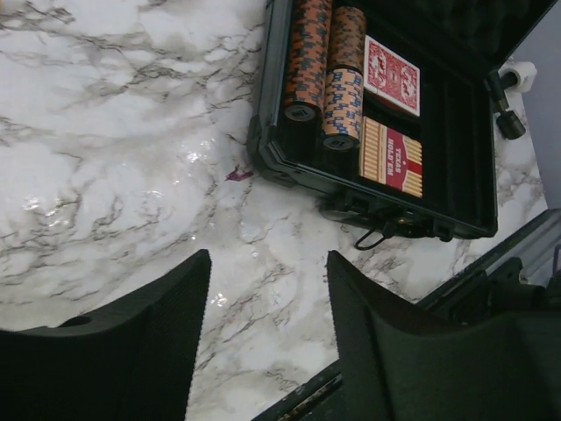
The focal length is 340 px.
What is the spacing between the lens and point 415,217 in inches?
13.37

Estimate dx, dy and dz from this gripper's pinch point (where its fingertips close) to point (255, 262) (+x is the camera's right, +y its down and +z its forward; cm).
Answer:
(-1.9, 2.5, 16.3)

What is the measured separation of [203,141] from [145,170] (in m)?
0.056

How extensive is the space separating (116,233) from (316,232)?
0.185m

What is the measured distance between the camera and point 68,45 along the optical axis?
0.810ft

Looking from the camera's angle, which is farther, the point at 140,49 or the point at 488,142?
the point at 488,142

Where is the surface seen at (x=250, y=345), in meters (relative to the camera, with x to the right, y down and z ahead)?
(-0.029, 0.116, 0.304)

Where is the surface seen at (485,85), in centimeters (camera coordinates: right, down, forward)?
(26.7, -17.1, 45.0)

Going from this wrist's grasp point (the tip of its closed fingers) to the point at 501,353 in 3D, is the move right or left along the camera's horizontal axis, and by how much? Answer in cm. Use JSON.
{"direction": "right", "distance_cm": 3.2}

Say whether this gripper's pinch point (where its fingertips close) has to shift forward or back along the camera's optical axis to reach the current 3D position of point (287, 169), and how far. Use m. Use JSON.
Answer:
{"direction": "forward", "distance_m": 0.118}

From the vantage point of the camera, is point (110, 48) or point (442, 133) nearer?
point (110, 48)

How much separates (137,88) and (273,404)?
0.297 meters

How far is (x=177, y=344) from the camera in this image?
10.4 centimetres

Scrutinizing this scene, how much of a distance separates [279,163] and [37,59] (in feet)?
0.601

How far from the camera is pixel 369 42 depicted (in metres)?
0.373

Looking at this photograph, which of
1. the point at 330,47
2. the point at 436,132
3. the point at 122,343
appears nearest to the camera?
the point at 122,343

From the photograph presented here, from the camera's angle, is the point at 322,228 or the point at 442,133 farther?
the point at 442,133

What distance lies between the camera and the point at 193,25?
29.8 cm

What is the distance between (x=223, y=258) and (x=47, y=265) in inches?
5.02

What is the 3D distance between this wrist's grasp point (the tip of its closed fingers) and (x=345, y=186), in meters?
0.159

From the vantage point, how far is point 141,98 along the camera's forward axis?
0.271m

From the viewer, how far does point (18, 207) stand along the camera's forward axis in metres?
0.225

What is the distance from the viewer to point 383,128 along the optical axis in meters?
0.358

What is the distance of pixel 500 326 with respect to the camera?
0.128 feet

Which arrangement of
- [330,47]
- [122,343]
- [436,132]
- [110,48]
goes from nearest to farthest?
[122,343] < [110,48] < [330,47] < [436,132]

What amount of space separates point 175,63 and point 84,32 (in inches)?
2.66

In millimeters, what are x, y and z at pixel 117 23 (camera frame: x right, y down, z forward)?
(-129, -150, 265)
